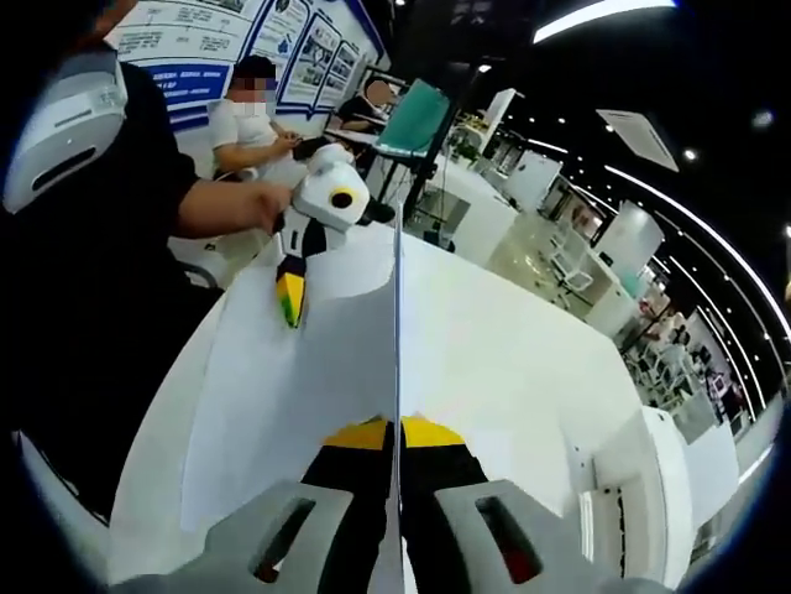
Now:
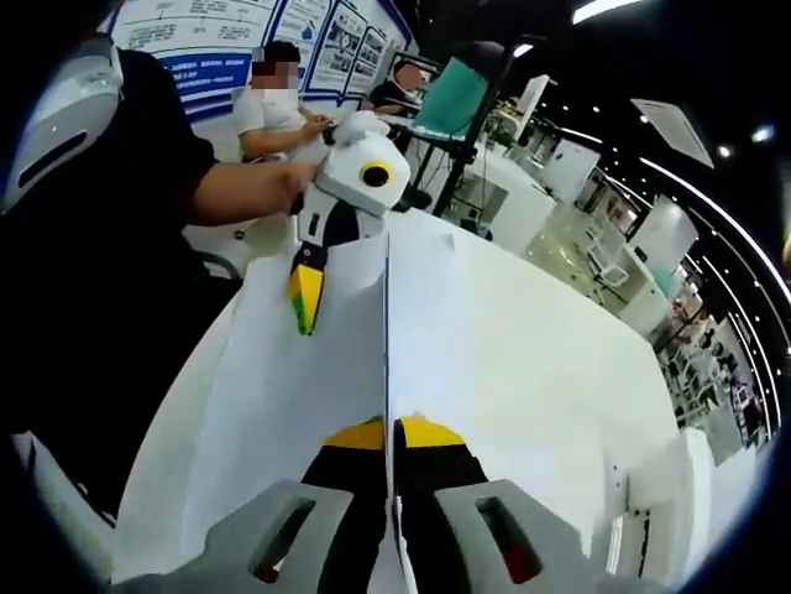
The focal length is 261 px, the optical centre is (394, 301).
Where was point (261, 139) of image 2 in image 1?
[234, 153]
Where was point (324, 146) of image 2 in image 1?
[293, 162]
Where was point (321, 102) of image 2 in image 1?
[292, 115]
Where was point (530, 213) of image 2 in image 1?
[493, 223]
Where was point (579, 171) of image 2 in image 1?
[541, 181]
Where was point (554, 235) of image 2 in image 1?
[518, 244]
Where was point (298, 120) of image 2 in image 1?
[270, 135]
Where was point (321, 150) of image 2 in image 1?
[291, 167]
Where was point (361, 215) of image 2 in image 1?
[329, 231]
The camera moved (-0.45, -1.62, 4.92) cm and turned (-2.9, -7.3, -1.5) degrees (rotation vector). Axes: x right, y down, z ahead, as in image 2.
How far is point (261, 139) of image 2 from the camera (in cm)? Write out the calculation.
Same point in image 1: (234, 153)
Lens distortion: too large to triangulate
Estimated depth ≈ 89.3 cm
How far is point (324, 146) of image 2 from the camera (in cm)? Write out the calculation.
Same point in image 1: (293, 162)
Lens distortion: too large to triangulate
Estimated depth ≈ 118.3 cm
